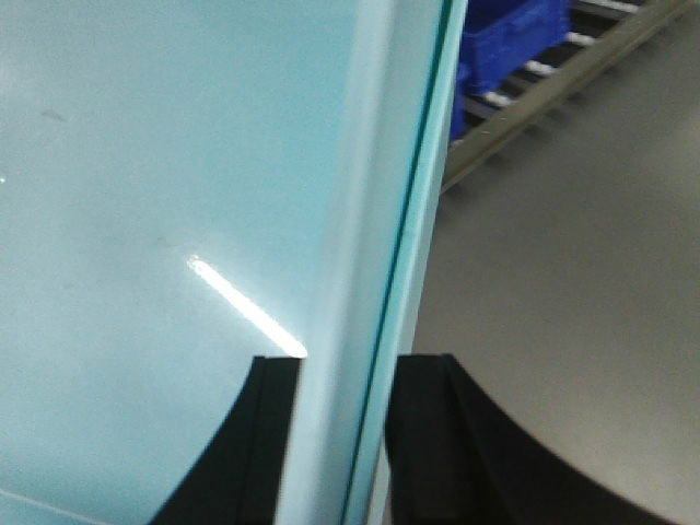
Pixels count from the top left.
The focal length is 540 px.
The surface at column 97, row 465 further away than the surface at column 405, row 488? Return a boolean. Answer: true
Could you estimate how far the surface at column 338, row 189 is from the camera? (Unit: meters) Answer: approx. 0.111 meters
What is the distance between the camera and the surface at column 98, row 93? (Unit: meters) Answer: approx. 0.203 meters
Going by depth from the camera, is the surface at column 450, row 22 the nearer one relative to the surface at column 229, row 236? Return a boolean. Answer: true
